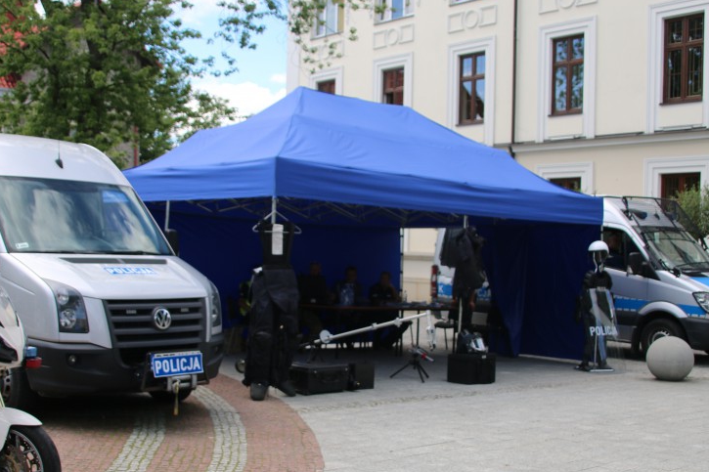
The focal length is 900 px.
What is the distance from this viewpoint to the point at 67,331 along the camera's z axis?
718 centimetres

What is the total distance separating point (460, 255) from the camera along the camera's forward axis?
1185 centimetres

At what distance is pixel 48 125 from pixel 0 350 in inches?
606

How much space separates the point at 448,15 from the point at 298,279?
17.1m

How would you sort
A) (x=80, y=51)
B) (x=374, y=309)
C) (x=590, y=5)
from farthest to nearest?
1. (x=590, y=5)
2. (x=80, y=51)
3. (x=374, y=309)

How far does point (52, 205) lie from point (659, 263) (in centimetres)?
954

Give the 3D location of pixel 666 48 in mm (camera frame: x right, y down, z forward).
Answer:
(8284, -4986, 24496)

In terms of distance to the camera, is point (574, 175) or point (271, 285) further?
point (574, 175)

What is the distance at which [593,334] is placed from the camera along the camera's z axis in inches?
511

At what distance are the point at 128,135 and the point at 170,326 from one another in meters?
13.7

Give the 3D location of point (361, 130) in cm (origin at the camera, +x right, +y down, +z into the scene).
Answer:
(9, -143, 1227)

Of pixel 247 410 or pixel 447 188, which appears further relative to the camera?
pixel 447 188

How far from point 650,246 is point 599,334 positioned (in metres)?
2.13

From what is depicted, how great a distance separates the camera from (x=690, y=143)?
23.7m

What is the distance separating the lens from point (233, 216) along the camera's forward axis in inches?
577

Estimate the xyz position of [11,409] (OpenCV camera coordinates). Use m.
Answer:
(-1.84, 0.93, 4.71)

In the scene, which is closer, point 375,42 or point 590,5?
point 590,5

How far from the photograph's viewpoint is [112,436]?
7327 mm

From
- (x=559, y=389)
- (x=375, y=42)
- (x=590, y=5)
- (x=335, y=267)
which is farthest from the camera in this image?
(x=375, y=42)

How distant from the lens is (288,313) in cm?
943

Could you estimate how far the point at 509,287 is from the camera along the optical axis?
47.8 ft

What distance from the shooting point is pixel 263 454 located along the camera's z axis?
6963 millimetres

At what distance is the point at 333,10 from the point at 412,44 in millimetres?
3874
